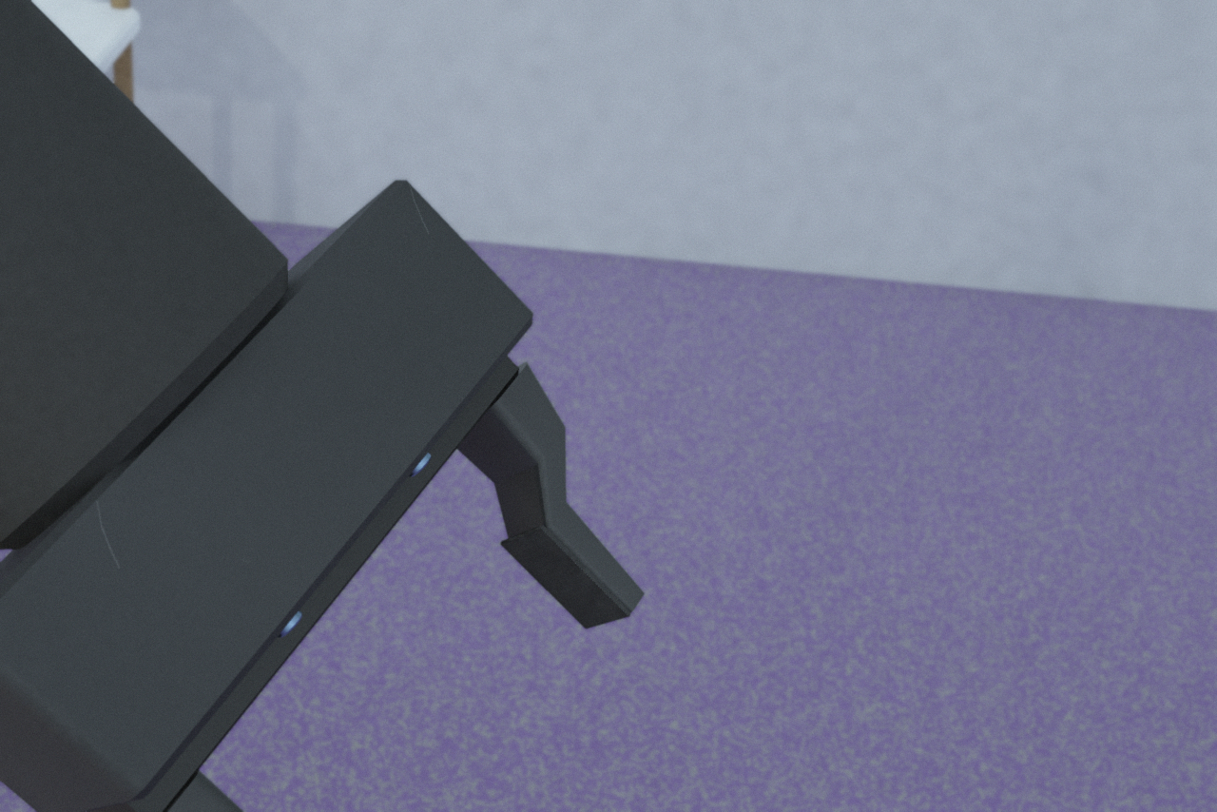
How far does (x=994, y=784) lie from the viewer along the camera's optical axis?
1.69m

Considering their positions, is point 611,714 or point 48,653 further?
point 611,714

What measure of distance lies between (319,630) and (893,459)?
90.6 cm

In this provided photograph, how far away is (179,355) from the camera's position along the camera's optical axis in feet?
0.70

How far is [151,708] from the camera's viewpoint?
0.684 ft

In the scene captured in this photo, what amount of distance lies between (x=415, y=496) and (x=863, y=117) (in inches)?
99.61

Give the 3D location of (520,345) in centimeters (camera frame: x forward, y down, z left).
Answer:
(245.2, -9.4, 13.8)

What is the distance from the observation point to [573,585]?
0.908ft

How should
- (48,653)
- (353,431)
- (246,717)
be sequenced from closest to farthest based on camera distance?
(48,653) → (353,431) → (246,717)

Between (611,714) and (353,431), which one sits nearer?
(353,431)

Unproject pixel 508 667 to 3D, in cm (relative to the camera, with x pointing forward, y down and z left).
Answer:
(176.8, 29.4, 11.3)

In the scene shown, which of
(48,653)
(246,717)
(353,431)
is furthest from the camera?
(246,717)

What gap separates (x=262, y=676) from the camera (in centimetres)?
23.2

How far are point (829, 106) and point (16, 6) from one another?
253.9cm

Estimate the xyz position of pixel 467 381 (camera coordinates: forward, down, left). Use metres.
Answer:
(0.251, -0.004, 0.023)

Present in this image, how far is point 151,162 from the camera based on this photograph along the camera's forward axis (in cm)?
22.4

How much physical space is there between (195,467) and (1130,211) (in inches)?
109.17

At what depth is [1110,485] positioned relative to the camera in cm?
228.2

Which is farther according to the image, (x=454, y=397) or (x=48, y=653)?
(x=454, y=397)

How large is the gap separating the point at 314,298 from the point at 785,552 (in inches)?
71.89

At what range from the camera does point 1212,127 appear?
271.5 centimetres

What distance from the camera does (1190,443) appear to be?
2423 mm

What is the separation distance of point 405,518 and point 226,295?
5.900ft
